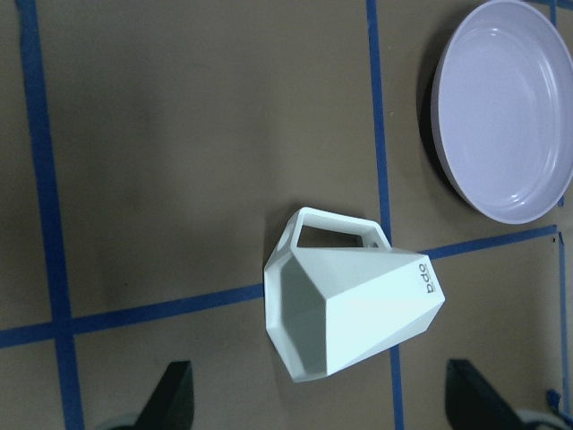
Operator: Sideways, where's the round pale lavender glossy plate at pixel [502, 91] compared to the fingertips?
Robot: 191 millimetres right
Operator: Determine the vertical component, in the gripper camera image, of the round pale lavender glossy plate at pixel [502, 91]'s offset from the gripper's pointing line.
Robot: 151 millimetres up
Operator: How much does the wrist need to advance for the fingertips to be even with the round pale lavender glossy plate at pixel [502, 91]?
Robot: 250 millimetres
